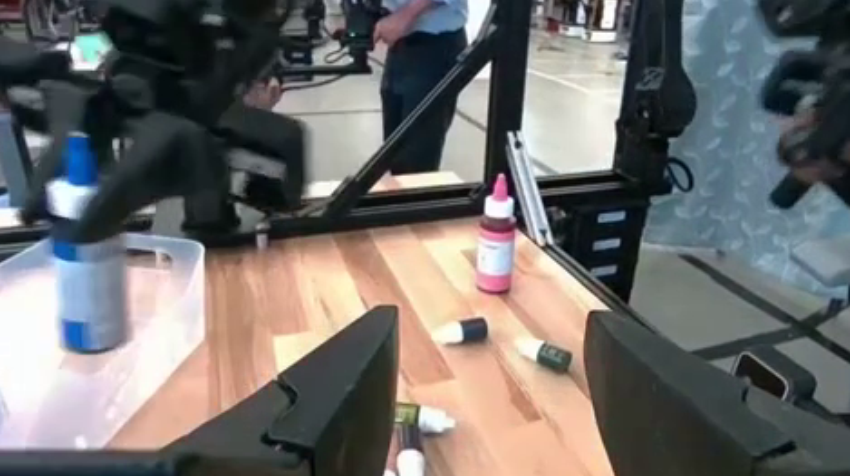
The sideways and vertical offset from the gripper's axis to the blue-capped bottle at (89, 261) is 195 millimeters to the left and 58 millimeters down.
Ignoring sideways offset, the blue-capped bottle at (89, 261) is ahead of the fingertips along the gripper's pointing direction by 178 millimeters.
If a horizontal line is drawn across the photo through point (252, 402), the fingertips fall above it.
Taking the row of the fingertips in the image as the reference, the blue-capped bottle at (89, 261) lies above it.
